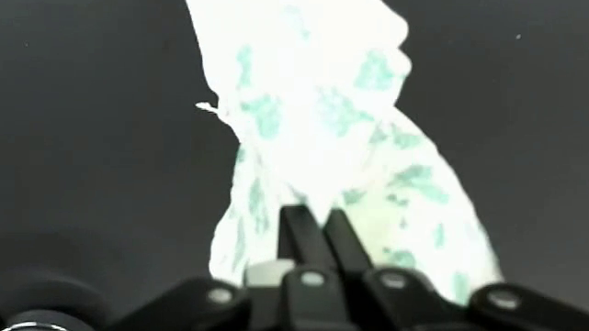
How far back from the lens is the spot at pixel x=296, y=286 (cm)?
12.6 centimeters
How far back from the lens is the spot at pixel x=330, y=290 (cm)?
12.6 centimeters
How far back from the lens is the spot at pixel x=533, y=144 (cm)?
41.9 centimeters
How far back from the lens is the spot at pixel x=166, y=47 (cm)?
38.1 centimeters
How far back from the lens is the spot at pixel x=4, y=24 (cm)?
36.9 centimeters
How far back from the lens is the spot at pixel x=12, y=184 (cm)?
40.7 centimeters
